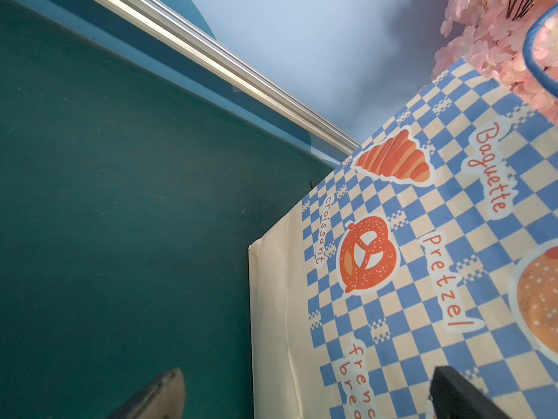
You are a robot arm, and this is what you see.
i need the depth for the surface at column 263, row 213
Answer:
~0.373 m
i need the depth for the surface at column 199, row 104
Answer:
~0.417 m
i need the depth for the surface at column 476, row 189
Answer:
~0.134 m
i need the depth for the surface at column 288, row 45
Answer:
~0.436 m
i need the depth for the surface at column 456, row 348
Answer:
~0.117 m
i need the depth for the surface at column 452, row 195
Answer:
~0.144 m
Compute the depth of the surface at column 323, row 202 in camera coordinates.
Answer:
~0.242 m
